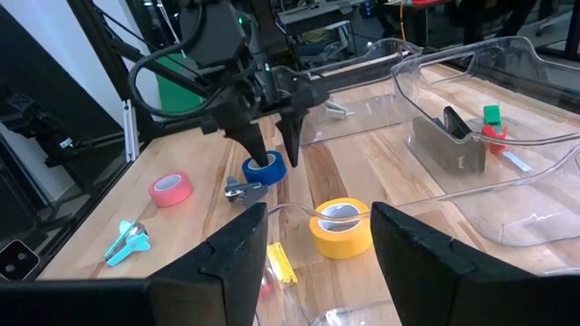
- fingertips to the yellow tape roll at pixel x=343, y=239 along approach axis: 129 millimeters
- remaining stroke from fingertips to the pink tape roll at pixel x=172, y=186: 295 millimeters
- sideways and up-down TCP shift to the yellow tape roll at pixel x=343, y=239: right by 32 millimeters, then down by 101 millimeters
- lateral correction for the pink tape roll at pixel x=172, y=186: left
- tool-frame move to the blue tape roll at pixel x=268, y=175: left by 49 millimeters, then down by 103 millimeters, then forward by 283 millimeters
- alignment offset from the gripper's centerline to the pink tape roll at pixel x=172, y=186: left by 192 millimeters, then down by 127 millimeters
